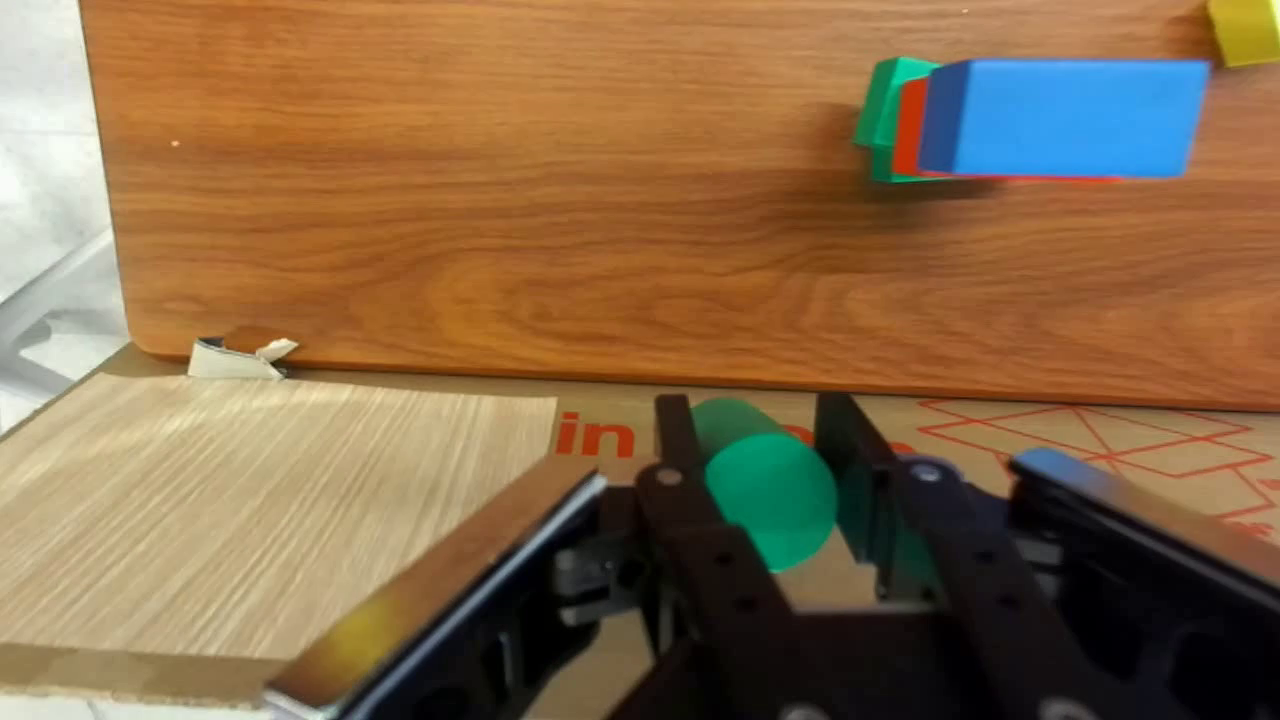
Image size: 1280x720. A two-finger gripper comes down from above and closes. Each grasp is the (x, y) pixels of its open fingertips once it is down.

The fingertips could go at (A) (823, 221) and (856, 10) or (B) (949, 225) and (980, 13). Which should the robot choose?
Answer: B

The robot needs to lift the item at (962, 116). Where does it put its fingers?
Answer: [[996, 214], [1034, 30]]

